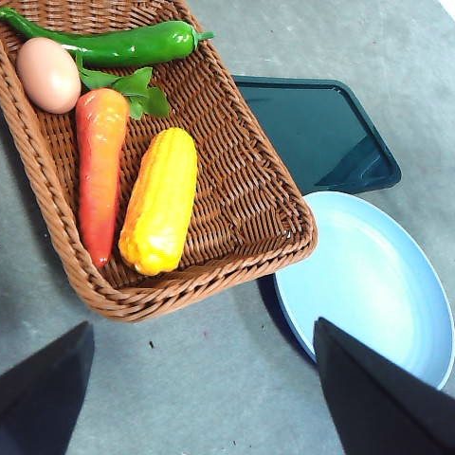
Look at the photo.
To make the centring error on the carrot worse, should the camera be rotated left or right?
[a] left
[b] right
[b] right
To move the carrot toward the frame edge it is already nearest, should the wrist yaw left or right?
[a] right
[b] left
[a] right
